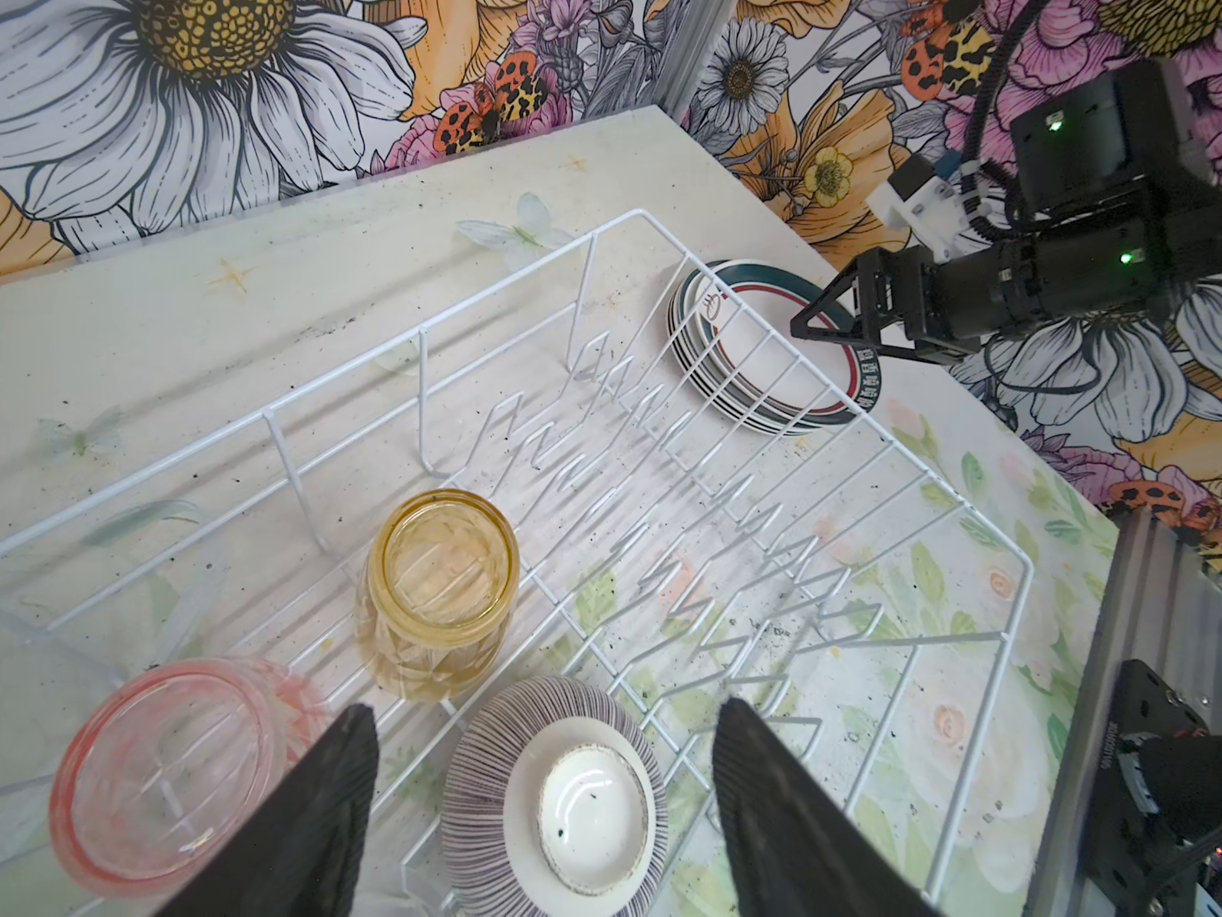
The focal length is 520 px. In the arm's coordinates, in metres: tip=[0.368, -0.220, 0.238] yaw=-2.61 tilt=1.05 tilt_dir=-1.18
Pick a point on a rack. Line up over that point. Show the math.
Rack: at (708, 537)
Spot straight below the gripper: (450, 774)
Offset right in the image: about 0.185 m
Offset up in the image: about 0.145 m
Image right, in the arm's axes = (cos(yaw), sin(yaw)) = (cos(-2.61), sin(-2.61)) = (-0.862, -0.507)
Image up, in the arm's axes = (-sin(yaw), cos(yaw)) = (0.507, -0.862)
Move = offset right * image right + offset up * image up = 0.185 * (-0.862, -0.507) + 0.145 * (0.507, -0.862) = (-0.086, -0.219) m
Target = tip + move = (0.368, -0.220) + (-0.086, -0.219) = (0.282, -0.439) m
Length of the move = sqrt((-0.086)^2 + (-0.219)^2) = 0.235 m
Lined up to begin with (within 0.02 m)? 0.235 >= 0.02, so no
